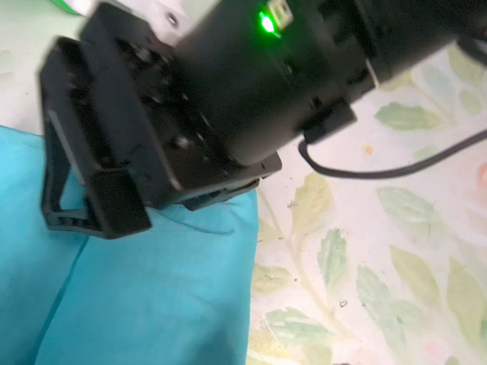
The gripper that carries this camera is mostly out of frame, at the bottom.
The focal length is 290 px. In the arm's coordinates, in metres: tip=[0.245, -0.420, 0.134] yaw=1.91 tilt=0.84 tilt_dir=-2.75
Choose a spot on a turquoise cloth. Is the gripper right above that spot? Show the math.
Turquoise cloth: pixel (4, 300)
Spot straight below the gripper: (215, 340)
Offset right in the picture ≈ -0.123 m
Offset up in the picture ≈ 0.023 m
Picture right, in the arm's axes = (cos(yaw), sin(yaw)) = (cos(1.91), sin(1.91)) = (-0.333, 0.943)
Picture up, in the arm's axes = (-sin(yaw), cos(yaw)) = (-0.943, -0.333)
Move = offset right × picture right + offset up × picture up = -0.123 × (-0.333, 0.943) + 0.023 × (-0.943, -0.333) = (0.019, -0.124) m
Goal = tip + move = (0.245, -0.420) + (0.019, -0.124) = (0.264, -0.544) m
Distance to move = √(0.019² + (-0.124)²) = 0.125 m
Lined up (within 0.02 m)? 0.125 ≥ 0.02, so no
